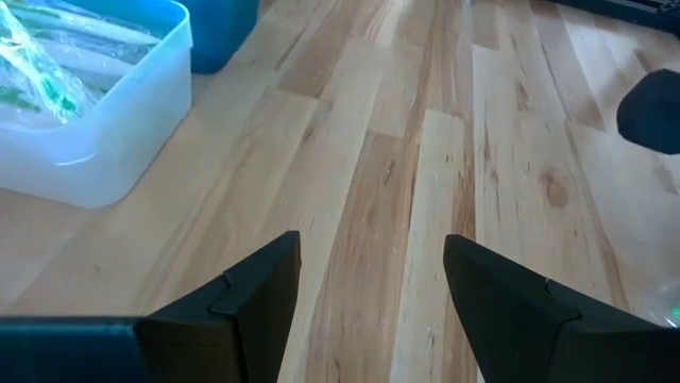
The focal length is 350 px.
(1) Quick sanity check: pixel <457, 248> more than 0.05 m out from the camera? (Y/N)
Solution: Y
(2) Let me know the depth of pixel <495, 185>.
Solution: 0.26 m
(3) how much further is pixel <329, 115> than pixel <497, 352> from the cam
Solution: 0.20 m
